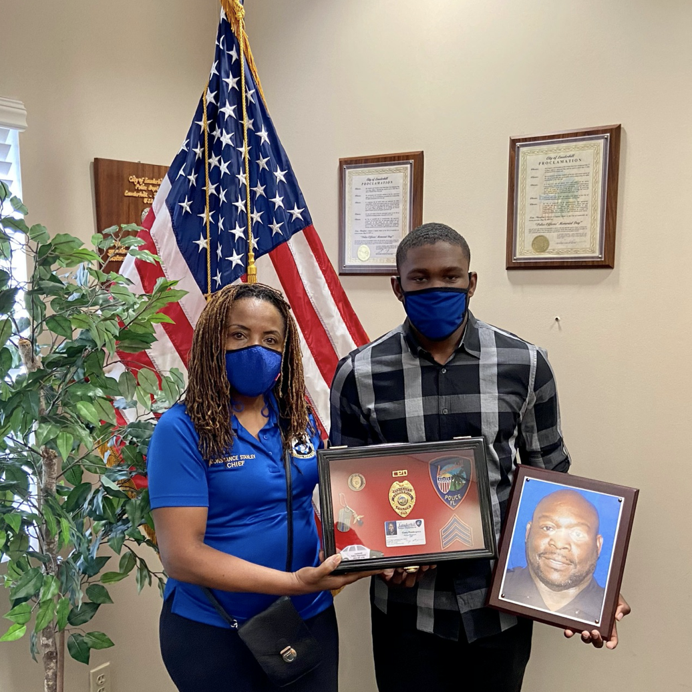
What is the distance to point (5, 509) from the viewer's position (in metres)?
1.27

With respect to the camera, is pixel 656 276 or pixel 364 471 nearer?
pixel 364 471

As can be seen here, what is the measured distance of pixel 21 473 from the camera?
1.26 metres

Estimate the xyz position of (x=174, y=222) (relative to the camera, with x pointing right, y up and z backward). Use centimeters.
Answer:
(-50, 36, -175)

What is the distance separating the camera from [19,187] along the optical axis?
1.69 m

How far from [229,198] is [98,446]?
2.55ft

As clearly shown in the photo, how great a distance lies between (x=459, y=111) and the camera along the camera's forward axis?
1.95 m

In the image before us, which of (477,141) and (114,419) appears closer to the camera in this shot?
(114,419)

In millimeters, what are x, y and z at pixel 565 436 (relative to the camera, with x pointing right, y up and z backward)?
(692, -285, -1903)

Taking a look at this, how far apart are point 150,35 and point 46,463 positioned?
4.82 ft

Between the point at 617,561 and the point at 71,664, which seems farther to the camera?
the point at 71,664

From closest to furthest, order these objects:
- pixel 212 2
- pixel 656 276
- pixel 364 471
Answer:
1. pixel 364 471
2. pixel 656 276
3. pixel 212 2

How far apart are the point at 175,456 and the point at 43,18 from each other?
1396mm

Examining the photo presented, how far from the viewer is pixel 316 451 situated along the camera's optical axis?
4.13ft

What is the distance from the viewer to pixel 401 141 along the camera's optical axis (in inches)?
80.8

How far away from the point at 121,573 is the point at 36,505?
0.25 metres

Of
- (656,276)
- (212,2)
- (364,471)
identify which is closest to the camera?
(364,471)

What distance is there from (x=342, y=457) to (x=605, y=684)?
4.50ft

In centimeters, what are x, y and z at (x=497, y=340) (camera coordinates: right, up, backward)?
(35, 1, -137)

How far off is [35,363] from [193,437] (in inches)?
18.3

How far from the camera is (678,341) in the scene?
174 centimetres

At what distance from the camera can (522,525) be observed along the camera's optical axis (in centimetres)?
126

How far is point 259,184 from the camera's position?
1.79m
